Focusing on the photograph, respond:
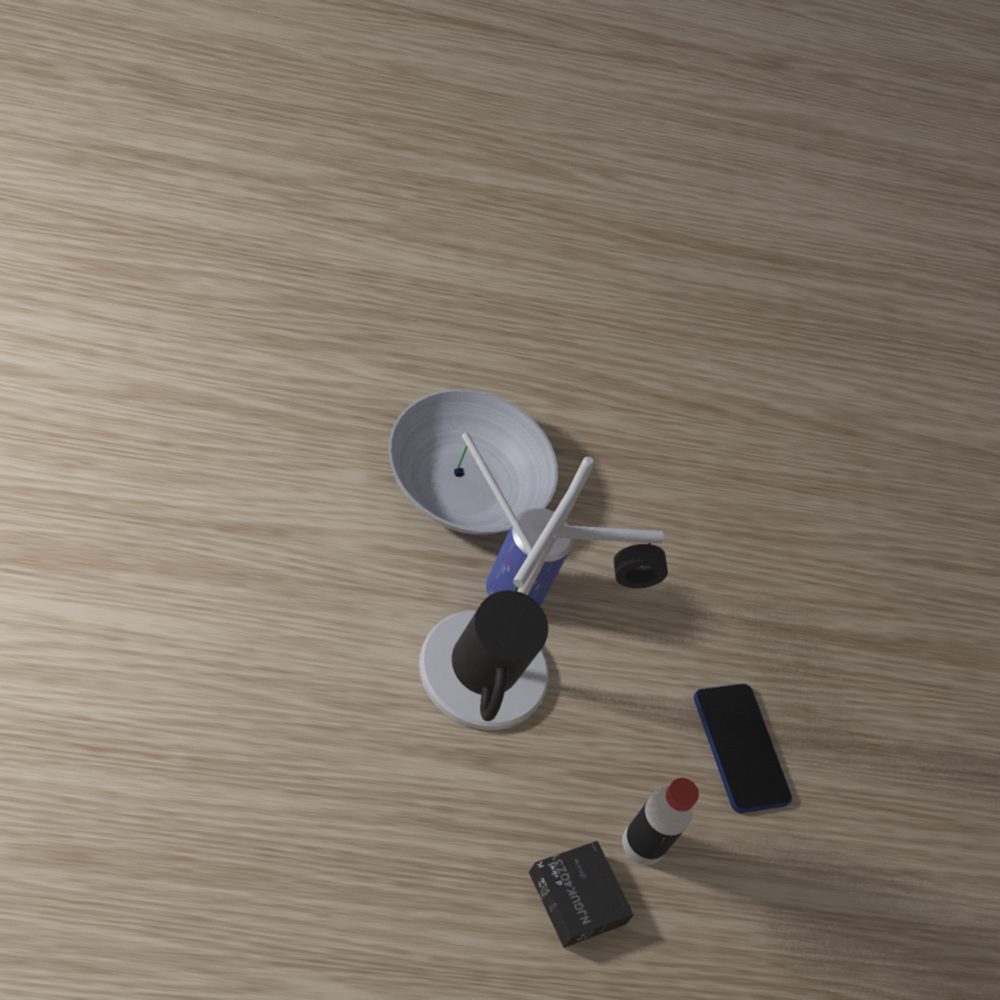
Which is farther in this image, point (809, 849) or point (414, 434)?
point (414, 434)

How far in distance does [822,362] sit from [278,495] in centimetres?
74.9

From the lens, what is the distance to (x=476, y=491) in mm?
2011

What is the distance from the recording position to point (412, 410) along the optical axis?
1.998 metres

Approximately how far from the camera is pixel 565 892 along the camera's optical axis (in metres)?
1.736

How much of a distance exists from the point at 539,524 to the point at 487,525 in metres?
0.130

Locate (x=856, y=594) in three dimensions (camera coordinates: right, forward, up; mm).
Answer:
(415, 2071, -110)

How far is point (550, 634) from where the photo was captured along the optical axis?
6.342 feet

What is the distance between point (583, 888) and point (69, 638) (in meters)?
0.569

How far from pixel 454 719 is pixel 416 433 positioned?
0.352m

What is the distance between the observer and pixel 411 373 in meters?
2.089

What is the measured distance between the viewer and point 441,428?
2.032m

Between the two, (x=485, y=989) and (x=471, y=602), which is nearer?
(x=485, y=989)

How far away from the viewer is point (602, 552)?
6.604ft

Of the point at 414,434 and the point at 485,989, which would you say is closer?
the point at 485,989

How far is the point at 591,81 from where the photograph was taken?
246.2 cm

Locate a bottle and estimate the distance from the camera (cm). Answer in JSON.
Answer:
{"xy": [660, 822], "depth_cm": 173.4}

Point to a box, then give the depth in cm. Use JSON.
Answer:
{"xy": [580, 893], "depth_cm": 174.0}

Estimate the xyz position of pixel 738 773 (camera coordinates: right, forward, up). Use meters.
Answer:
(0.253, 1.885, -0.290)
